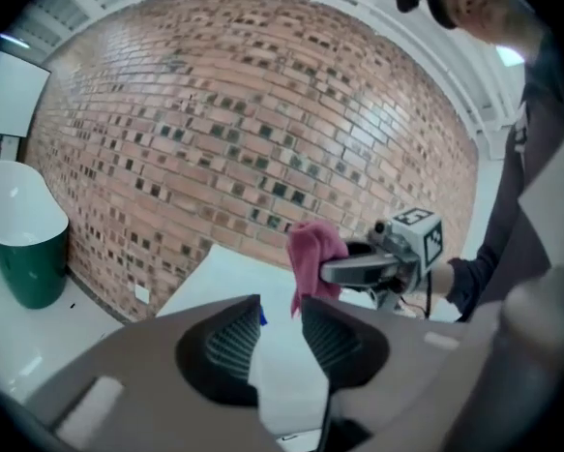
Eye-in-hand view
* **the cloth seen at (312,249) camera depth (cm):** 15.9
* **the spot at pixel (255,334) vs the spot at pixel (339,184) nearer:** spot at pixel (255,334)
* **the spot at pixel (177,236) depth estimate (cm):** 52.3
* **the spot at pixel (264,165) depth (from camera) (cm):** 51.3
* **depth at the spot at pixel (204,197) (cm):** 50.9
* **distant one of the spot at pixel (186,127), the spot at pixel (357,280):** spot at pixel (186,127)
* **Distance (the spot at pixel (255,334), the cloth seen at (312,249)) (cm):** 10.2
